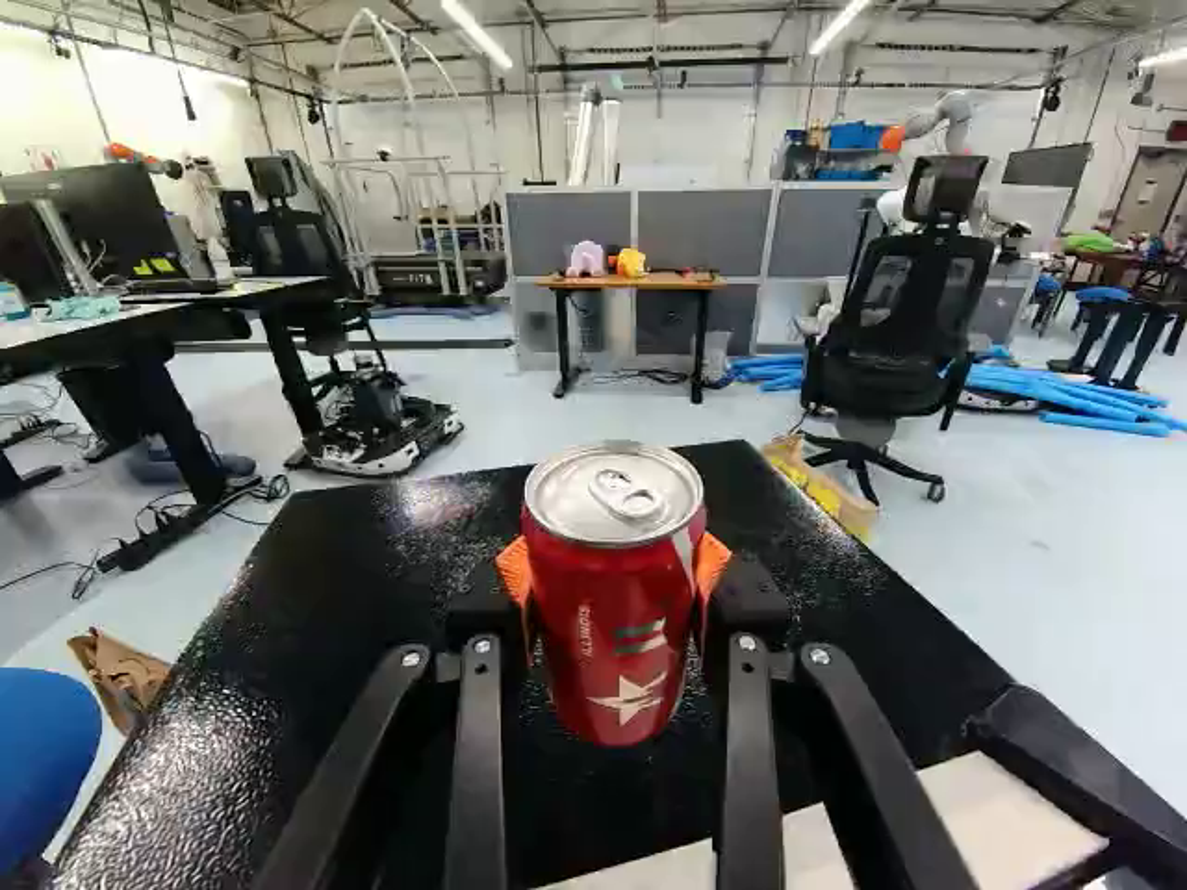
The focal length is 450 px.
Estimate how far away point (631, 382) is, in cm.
315.6
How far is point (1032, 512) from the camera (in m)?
1.747
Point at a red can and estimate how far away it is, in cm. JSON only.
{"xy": [612, 508], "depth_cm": 12.8}
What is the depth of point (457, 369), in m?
3.481
